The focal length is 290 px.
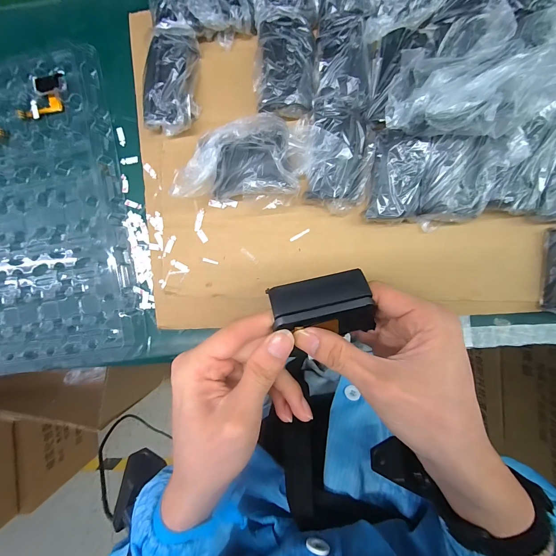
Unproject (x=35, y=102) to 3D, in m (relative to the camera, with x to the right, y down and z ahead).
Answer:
(-0.236, -0.171, 0.282)

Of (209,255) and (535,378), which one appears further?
(535,378)

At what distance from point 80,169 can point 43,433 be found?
929 millimetres

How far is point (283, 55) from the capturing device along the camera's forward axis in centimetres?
23.5

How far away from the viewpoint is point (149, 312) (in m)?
0.289

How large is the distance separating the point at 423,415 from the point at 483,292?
0.157m

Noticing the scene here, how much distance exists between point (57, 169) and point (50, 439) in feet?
3.085

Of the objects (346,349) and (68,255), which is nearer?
(346,349)

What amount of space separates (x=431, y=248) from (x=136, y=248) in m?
0.279

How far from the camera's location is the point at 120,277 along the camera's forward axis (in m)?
0.283

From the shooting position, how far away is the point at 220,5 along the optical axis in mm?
237

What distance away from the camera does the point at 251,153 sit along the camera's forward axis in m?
0.240

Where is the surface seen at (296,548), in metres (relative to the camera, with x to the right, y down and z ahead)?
(0.016, 0.235, 0.252)

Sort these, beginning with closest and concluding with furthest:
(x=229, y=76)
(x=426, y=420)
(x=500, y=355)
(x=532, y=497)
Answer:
(x=426, y=420), (x=532, y=497), (x=229, y=76), (x=500, y=355)

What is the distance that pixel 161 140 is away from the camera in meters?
0.273

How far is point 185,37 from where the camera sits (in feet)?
0.805

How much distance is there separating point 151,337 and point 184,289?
0.205 ft

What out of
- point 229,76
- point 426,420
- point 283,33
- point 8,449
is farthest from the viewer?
point 8,449

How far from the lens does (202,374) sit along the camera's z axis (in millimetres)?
182

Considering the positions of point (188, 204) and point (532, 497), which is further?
point (188, 204)

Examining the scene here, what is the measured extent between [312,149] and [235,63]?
4.54 inches

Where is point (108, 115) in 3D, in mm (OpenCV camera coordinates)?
(-165, -159, 283)

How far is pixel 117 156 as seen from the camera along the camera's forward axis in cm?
28.3
